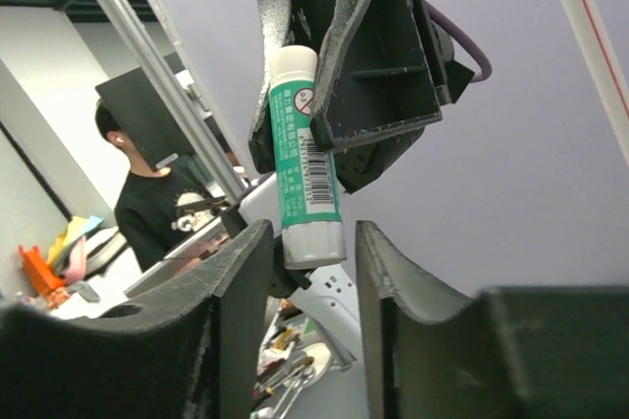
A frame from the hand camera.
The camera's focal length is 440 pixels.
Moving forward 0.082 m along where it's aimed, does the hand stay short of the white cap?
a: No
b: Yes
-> a: No
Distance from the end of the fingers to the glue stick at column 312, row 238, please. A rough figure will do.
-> 0.02 m
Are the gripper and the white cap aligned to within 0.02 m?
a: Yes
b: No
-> b: No
